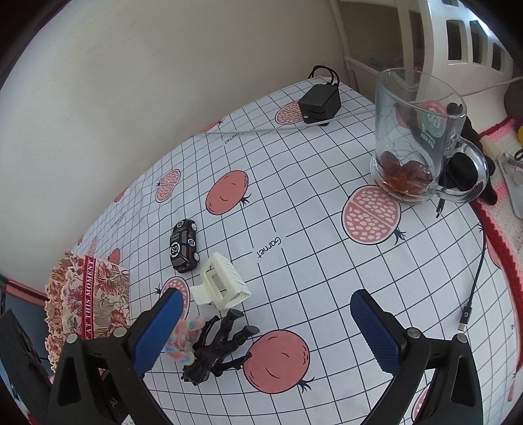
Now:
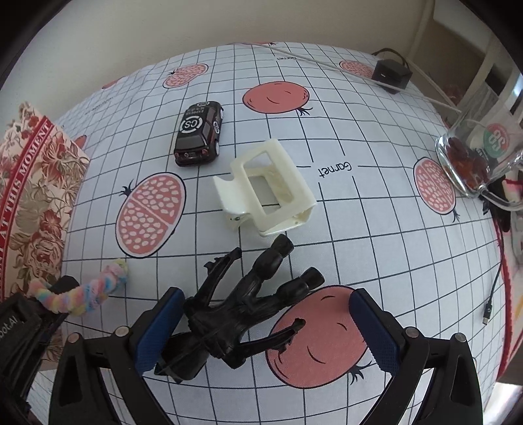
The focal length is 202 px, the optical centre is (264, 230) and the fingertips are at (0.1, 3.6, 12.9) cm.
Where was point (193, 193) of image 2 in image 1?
[192, 288]
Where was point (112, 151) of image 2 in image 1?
[141, 263]
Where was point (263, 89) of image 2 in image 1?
[217, 188]
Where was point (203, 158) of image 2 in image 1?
[189, 267]
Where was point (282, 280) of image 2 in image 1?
[235, 332]
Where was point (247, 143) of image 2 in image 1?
[213, 246]
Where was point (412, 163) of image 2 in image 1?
[341, 206]
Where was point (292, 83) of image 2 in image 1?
[236, 170]
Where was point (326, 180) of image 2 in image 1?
[262, 259]
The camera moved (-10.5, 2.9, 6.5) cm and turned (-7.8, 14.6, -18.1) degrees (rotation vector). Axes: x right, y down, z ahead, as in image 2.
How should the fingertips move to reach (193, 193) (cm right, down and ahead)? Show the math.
Same point in image 1: (192, 288)
Lens distortion: too large to triangulate
Depth ≈ 13.9 cm
Right of the camera ≈ -5.3 cm
Down from the camera ≈ -2.7 cm
From the fingertips = (right, down, depth) − fingertips = (-5.3, -2.7, 13.9) − (0.1, 3.6, 12.9) = (-5.4, -6.3, 1.0) cm
Between the fingers? no
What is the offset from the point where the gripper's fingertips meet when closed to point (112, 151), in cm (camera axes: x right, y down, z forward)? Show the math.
Same point in image 1: (141, 263)
Lens distortion: too large to triangulate
Depth ≈ 15.9 cm
Right of the camera ≈ -16.5 cm
Down from the camera ≈ -8.6 cm
From the fingertips = (right, down, depth) − fingertips = (-16.5, -8.6, 15.9) − (0.1, 3.6, 12.9) = (-16.6, -12.2, 3.0) cm
Between the fingers? no
